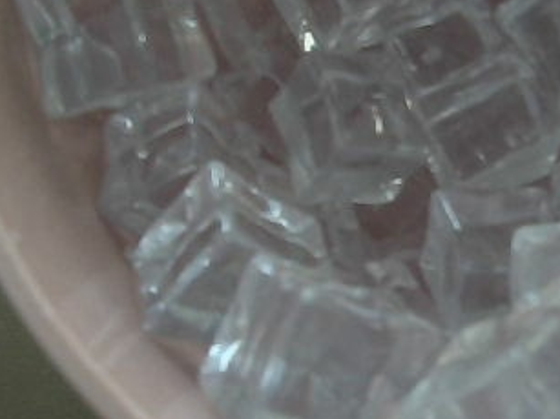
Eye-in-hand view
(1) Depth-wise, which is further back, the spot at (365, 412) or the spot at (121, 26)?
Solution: the spot at (121, 26)
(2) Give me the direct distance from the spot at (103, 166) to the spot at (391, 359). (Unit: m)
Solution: 0.058 m
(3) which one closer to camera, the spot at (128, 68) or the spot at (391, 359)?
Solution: the spot at (391, 359)
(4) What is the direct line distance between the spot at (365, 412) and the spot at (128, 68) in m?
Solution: 0.067 m
